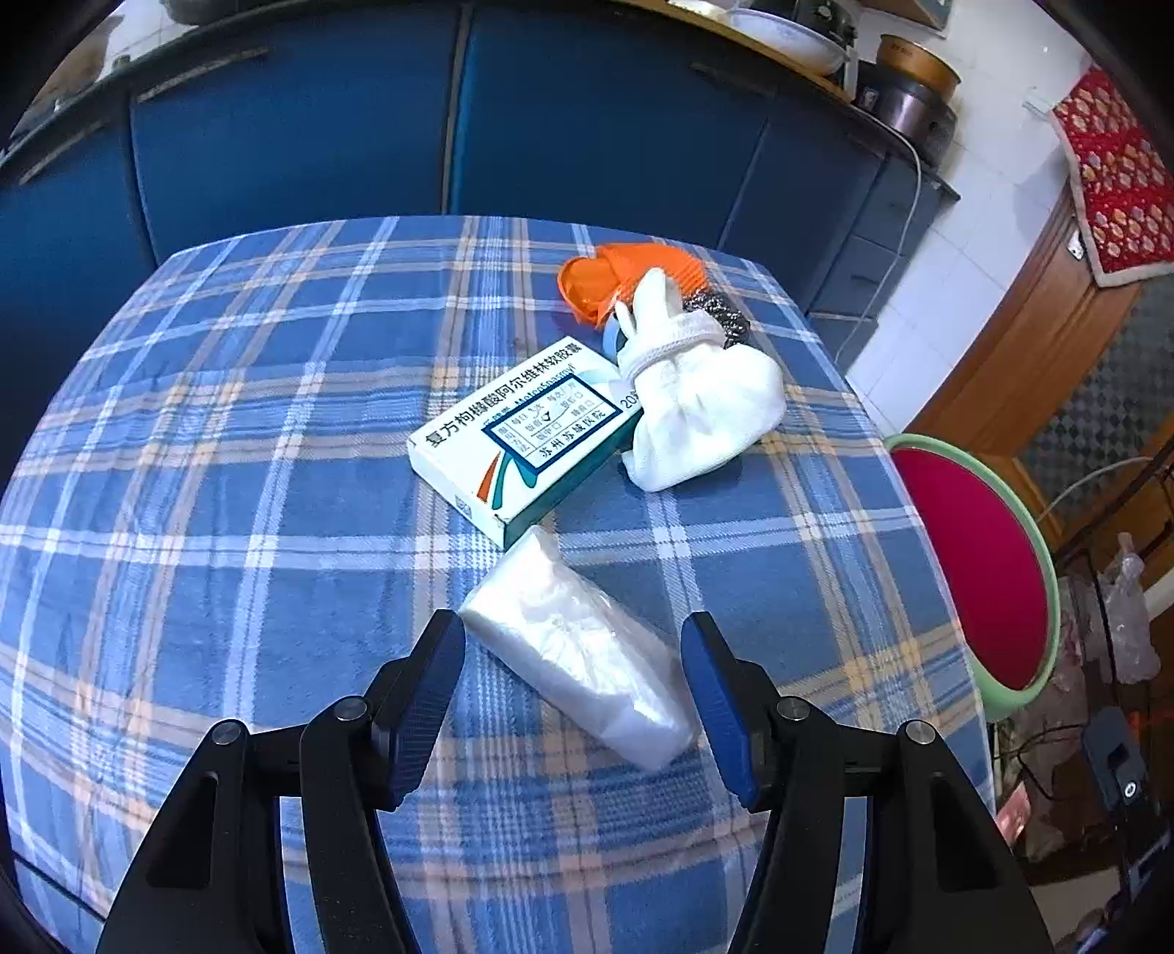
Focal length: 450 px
[INFO] the white wrapper width (centimeters): 3.2
